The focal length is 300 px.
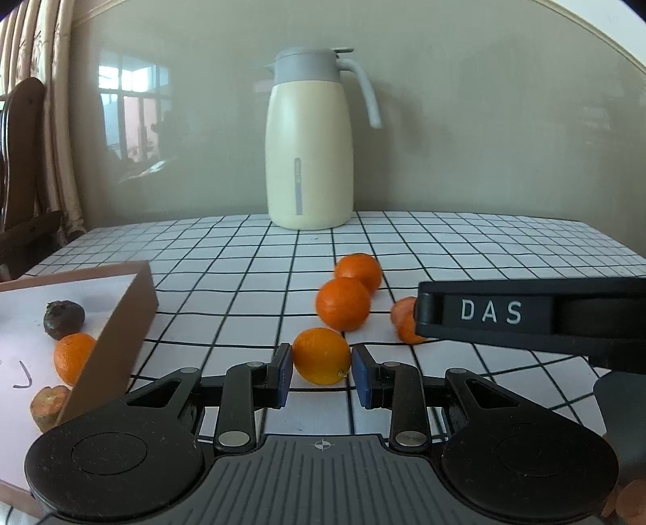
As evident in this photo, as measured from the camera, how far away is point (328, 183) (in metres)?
0.408

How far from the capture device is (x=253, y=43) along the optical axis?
1.373 feet

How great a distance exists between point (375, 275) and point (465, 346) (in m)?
0.096

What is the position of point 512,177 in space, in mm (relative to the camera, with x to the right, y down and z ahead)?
(399, -214, 520)

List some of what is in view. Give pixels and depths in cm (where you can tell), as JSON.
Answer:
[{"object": "shallow brown-walled box", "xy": [121, 343], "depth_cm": 16.4}, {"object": "carrot stub", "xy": [47, 406]}, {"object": "dark round fruit", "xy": [63, 319]}]

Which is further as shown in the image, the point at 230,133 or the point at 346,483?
the point at 230,133

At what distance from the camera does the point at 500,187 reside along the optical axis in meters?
0.531

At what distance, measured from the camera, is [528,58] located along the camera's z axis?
398 mm

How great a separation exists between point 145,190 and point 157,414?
0.612 m

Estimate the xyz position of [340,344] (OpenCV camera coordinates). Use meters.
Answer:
(0.008, 0.032, 0.143)

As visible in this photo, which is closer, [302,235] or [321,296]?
[321,296]

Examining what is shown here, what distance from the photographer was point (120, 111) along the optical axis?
45.5 centimetres

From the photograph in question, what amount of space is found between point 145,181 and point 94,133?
0.634ft

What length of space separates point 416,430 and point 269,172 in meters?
0.411

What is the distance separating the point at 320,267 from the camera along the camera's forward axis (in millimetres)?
324

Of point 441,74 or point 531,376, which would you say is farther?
point 441,74

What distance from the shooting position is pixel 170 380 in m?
0.083

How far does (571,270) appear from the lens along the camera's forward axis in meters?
0.303
